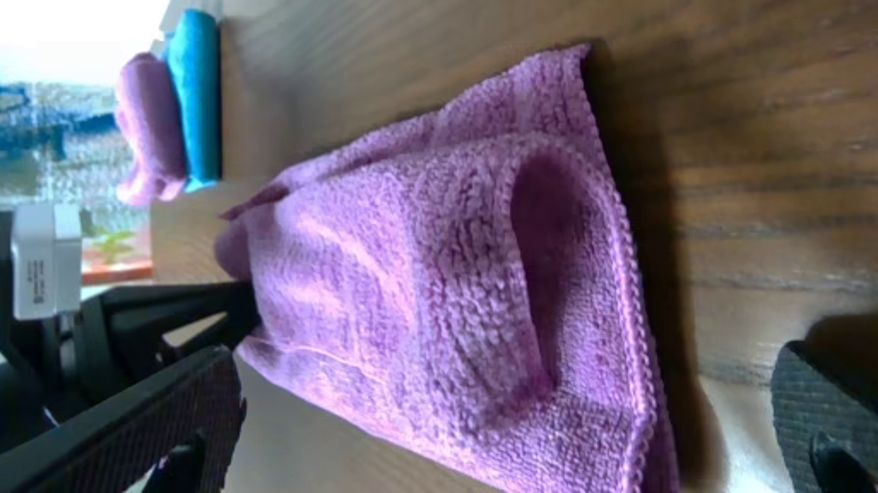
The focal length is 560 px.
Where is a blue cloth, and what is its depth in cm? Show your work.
Position in the image: (189, 55)
Edges: (189, 9), (194, 189)
Size in the image = √((194 - 189)² + (189 - 9)²) = 180 px
Real size ≈ 14.7 cm
Depth = focal length · real size / size in the image = 560 · 14.7 / 180 = 45.7 cm
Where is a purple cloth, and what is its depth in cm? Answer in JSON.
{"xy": [432, 245], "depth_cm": 11.9}
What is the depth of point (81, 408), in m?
0.238
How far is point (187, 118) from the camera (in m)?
0.447
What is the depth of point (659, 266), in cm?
11.8
